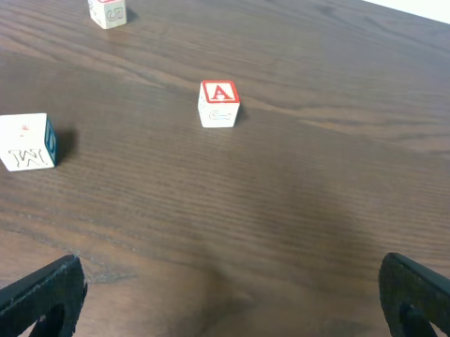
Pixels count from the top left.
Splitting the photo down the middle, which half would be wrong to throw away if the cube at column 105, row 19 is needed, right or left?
left
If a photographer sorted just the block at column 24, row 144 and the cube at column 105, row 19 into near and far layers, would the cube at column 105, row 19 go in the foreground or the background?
the background
